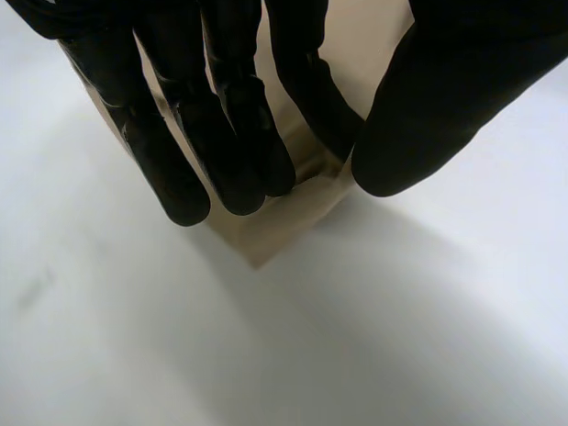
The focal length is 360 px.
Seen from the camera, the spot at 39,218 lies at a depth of 0.26 meters.
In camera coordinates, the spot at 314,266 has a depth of 0.22 meters.
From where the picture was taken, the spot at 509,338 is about 0.19 meters away.
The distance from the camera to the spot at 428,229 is 0.22 meters.
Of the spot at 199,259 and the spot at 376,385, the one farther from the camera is the spot at 199,259.
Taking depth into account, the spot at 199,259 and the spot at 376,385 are 0.13 meters apart.
